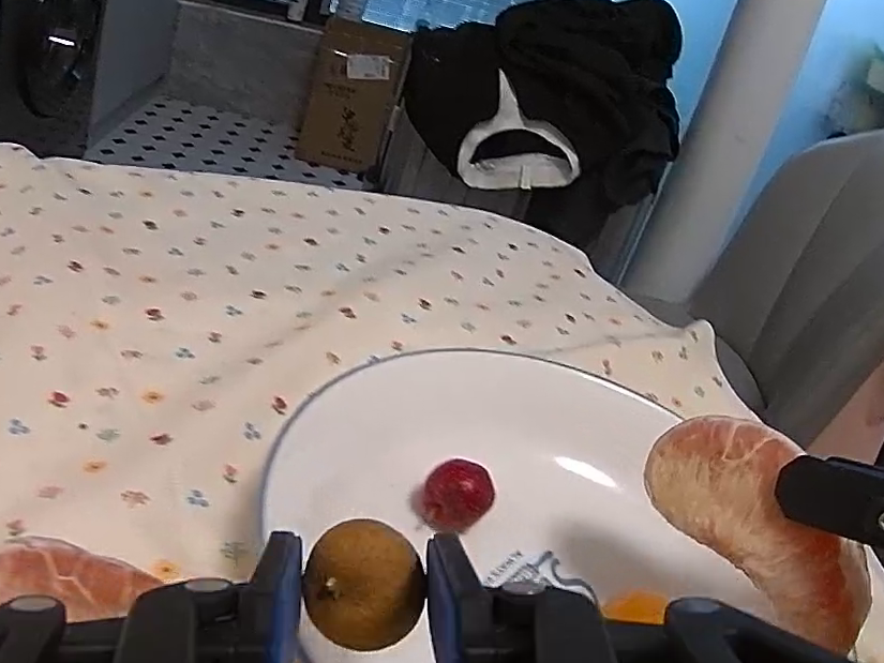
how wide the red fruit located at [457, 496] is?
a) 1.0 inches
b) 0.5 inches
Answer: a) 1.0 inches
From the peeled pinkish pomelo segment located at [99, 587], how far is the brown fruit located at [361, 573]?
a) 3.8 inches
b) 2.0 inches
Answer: a) 3.8 inches
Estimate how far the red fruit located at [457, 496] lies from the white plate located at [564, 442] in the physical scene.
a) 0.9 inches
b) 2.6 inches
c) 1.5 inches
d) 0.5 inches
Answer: b) 2.6 inches
